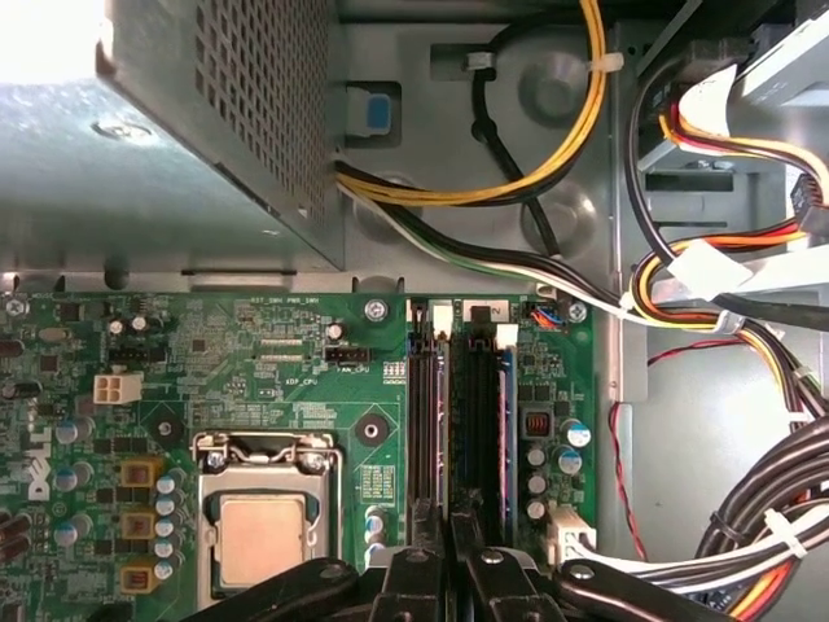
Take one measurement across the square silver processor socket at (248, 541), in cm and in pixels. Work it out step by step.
Real span ≈ 3.0 cm
Endpoints: (218, 541), (305, 541)
Apparent span = 305 - 218 = 87 px
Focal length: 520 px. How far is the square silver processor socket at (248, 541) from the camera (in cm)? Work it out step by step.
Depth = focal length × real span / apparent span = 520 × 3.0 / 87 = 17.9 cm
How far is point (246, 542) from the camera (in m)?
0.178
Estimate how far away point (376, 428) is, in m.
0.184
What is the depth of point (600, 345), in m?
0.192
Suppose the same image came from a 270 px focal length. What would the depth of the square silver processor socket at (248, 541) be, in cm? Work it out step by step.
Depth = focal length × real span / apparent span = 270 × 3.0 / 87 = 9.3 cm
